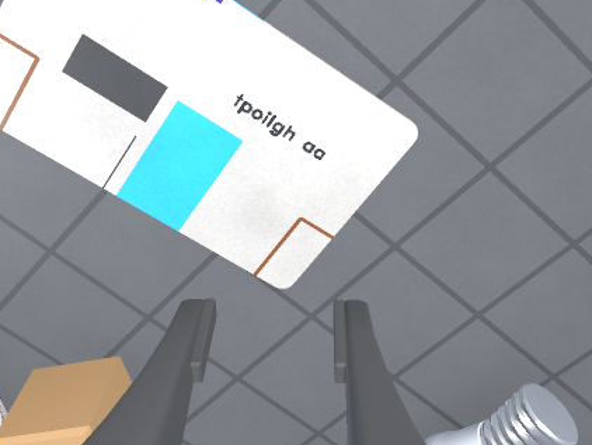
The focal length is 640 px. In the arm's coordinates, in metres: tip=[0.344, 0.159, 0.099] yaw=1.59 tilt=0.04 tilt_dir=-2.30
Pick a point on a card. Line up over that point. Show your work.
Card: at (178, 97)
Where the gripper would land: (281, 263)
Gap right in the picture ≈ -0.021 m
Gap up in the picture ≈ 0.041 m
Picture right, in the arm's axes = (cos(yaw), sin(yaw)) = (cos(1.59), sin(1.59)) = (-0.019, 1.000)
Picture up, in the arm's axes = (-sin(yaw), cos(yaw)) = (-1.000, -0.019)
Move = gap right × picture right + gap up × picture up = -0.021 × (-0.019, 1.000) + 0.041 × (-1.000, -0.019) = (-0.041, -0.022) m
New position = tip + move = (0.344, 0.159) + (-0.041, -0.022) = (0.303, 0.137) m
Length of the move = √((-0.041)² + (-0.022)²) = 0.047 m
Lined up before moving (within 0.02 m)? 0.047 ≥ 0.02, so no
